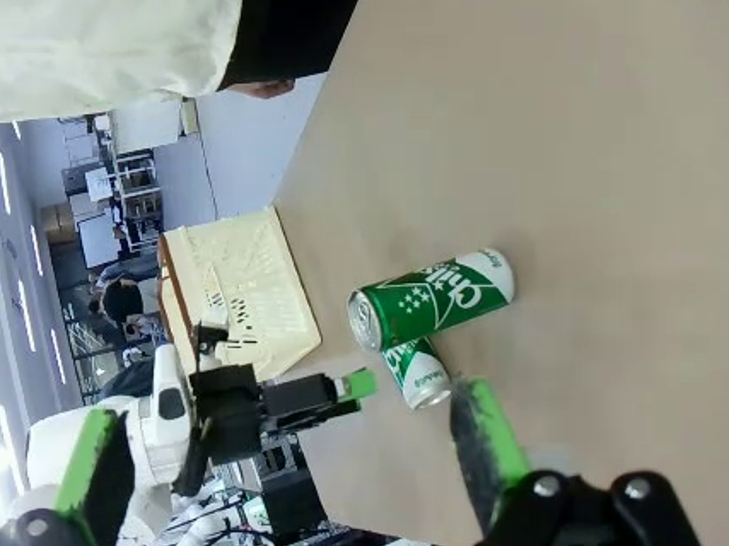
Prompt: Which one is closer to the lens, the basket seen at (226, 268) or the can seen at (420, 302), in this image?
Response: The can.

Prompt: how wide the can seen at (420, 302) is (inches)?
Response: About 1.9 in.

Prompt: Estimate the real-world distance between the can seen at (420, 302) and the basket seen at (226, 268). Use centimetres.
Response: About 57.6 cm.

